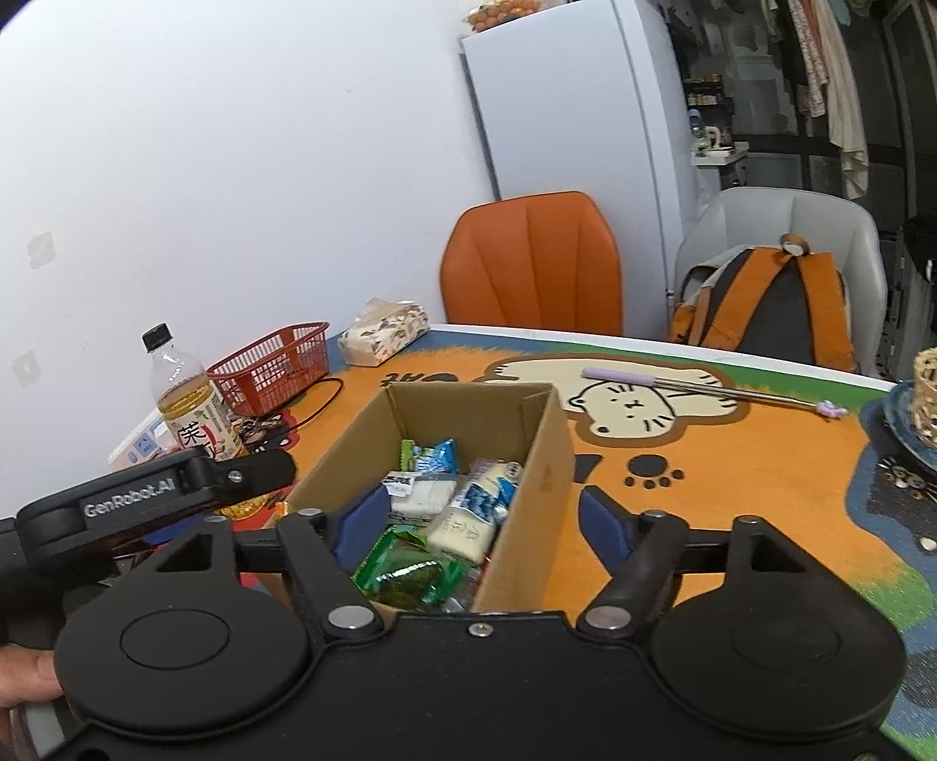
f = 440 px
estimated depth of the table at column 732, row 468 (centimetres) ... 33.6
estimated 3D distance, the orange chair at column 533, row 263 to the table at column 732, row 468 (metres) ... 0.911
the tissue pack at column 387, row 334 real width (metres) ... 0.092
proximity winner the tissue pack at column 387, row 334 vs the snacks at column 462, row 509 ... snacks
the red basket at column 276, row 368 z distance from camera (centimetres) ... 63.0
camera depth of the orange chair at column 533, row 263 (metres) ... 1.148
